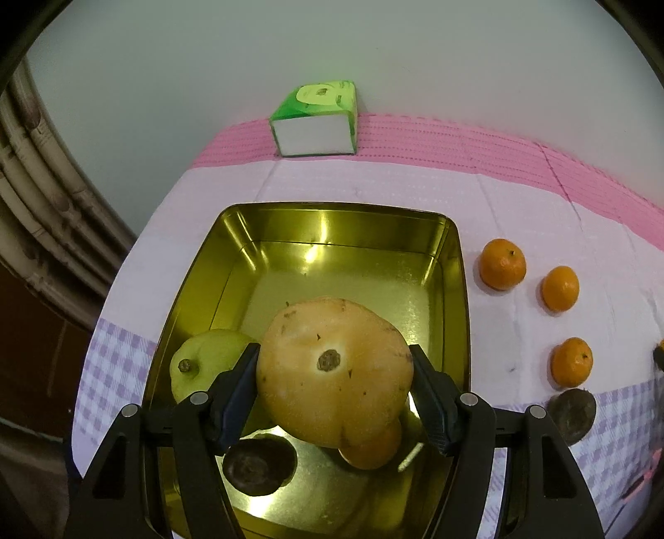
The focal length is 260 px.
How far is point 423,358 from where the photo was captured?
0.321ft

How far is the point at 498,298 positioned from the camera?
17.2 centimetres

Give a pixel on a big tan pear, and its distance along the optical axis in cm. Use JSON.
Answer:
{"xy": [332, 369], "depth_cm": 8.9}

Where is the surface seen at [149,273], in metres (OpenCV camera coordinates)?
(-0.198, -0.008, 0.224)

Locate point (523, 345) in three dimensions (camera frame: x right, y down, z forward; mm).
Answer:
(145, 49, 150)

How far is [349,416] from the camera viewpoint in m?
0.083

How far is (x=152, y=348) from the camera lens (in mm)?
180

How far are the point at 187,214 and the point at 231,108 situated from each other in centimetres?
24.7

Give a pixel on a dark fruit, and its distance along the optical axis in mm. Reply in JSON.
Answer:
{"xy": [257, 469], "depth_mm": 112}

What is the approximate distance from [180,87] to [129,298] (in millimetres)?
395

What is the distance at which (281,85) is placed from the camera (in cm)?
31.5

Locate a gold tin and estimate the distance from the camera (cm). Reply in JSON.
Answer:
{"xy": [349, 216], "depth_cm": 17.7}

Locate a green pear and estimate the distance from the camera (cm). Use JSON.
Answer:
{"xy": [208, 365], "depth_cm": 10.8}

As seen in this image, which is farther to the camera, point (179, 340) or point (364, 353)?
point (179, 340)

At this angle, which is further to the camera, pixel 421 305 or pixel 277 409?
pixel 421 305

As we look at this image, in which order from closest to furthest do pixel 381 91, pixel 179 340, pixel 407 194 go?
pixel 179 340
pixel 407 194
pixel 381 91

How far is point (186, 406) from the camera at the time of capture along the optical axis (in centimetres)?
6.7

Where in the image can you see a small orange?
(369, 448)

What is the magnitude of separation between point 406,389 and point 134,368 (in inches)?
8.96

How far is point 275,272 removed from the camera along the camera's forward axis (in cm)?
20.5

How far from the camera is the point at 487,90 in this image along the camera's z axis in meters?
0.249

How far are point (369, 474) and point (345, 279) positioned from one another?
141 mm
